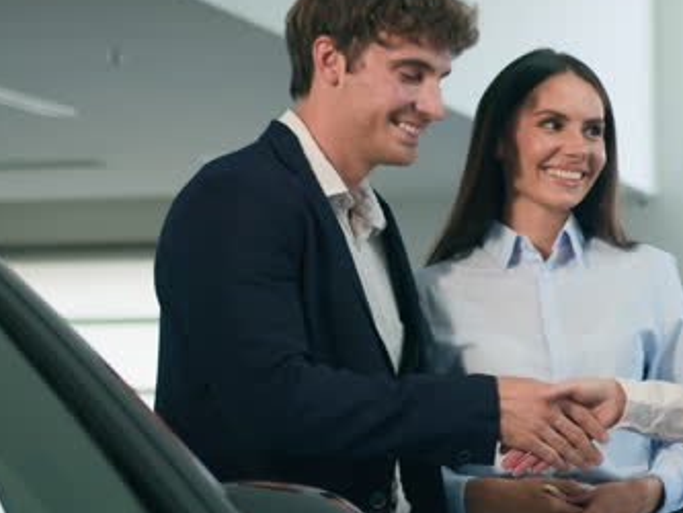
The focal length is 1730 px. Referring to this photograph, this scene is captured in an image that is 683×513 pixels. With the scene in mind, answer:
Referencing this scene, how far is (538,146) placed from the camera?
7.74ft

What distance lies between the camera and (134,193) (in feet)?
43.6

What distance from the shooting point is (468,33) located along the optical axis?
6.99 ft

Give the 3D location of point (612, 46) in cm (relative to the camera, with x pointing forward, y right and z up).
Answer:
(1165, 183, 143)

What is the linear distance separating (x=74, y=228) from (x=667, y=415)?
11966 mm

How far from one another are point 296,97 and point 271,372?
0.44 meters

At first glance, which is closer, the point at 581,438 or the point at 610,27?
the point at 581,438

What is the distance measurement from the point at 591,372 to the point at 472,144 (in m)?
0.39

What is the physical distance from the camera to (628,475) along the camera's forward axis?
2.24 meters

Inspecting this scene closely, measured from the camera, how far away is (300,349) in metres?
1.82

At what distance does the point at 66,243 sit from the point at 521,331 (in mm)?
11756

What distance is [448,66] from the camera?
214 cm

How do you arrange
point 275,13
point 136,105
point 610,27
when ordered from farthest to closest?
point 610,27, point 136,105, point 275,13

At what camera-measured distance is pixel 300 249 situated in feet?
6.18

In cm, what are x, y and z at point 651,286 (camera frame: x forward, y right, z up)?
(236, 43, -4)

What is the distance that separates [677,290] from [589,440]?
53cm

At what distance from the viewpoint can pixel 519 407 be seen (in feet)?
6.02

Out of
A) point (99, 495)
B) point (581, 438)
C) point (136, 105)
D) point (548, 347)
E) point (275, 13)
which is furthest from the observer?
point (136, 105)

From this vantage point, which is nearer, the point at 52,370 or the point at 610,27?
the point at 52,370

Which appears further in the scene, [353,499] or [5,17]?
[5,17]

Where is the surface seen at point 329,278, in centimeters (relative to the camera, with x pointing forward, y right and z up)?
(190, -1, -2)

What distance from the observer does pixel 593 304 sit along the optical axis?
2.33 m

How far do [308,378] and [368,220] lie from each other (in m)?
0.31
